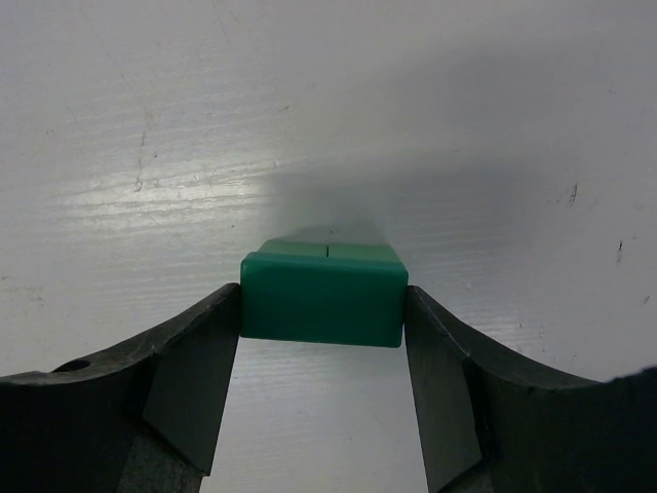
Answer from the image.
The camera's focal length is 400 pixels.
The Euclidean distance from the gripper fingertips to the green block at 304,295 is 7mm.
